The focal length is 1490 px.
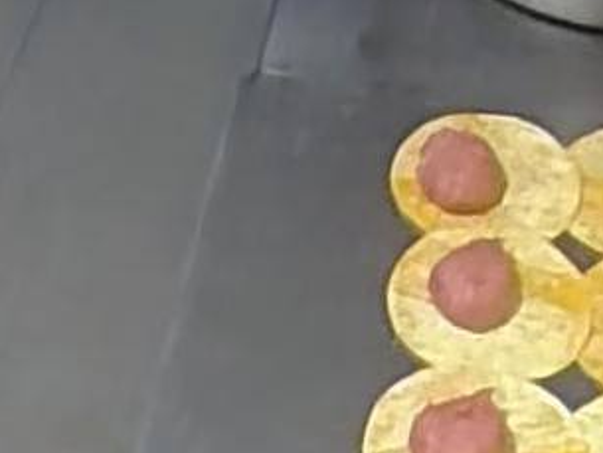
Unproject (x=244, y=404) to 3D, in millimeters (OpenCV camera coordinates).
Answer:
(-23, 71, 595)

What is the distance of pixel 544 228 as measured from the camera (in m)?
0.650

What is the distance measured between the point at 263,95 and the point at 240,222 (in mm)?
83

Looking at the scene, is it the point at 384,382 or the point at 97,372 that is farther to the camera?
the point at 97,372

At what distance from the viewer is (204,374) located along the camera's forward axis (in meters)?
0.606

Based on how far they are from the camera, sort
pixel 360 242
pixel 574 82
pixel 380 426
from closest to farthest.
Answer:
pixel 380 426 → pixel 360 242 → pixel 574 82

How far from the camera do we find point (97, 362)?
166.8 cm

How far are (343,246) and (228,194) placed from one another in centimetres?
6.9

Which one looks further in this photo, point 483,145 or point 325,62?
point 325,62

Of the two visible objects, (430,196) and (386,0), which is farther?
(386,0)

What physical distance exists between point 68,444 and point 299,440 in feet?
3.119

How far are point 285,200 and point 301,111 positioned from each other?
5.4 centimetres

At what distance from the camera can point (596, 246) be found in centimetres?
64.3

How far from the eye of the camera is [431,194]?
0.653m

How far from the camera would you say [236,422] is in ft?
1.926

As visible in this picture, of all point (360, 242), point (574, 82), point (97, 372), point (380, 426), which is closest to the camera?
point (380, 426)

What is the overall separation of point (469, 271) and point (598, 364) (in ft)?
0.208

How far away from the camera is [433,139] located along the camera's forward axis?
0.651 m

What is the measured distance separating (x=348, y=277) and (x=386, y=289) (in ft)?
0.061

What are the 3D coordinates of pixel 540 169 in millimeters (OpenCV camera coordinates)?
(108, -26, 669)

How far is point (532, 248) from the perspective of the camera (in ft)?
2.097

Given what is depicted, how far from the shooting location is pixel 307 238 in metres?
0.650

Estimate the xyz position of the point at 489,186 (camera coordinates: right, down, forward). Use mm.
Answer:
(82, -17, 649)
